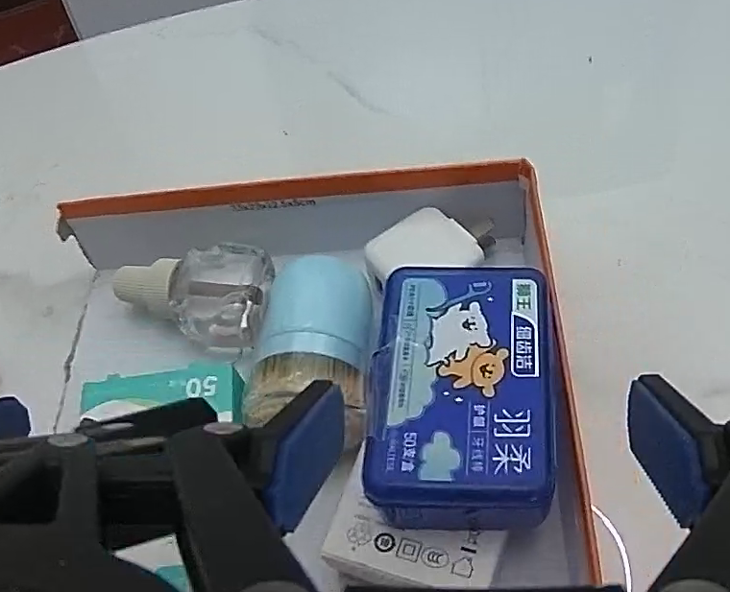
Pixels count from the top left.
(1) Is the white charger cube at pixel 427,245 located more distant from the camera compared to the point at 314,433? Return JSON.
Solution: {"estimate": true}
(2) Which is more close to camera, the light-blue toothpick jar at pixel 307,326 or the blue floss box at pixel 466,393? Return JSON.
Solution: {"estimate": "blue floss box"}
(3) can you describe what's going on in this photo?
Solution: a shallow box with an orange rim sits on a pale marbled surface, holding a handful of small household items. inside are things like a dark blue case with cartoon animals, a jar of toothpicks and a clear little bottle. dark gripper fingers with blue pads reach in from the bottom of the view.
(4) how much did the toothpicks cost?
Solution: i can't tell the price from a photo.
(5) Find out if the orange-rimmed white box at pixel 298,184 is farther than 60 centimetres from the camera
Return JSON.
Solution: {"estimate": false}
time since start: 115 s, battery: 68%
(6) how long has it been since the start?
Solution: it's been 115 s since the start.
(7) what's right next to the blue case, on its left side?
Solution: the toothpick jar with a light blue lid
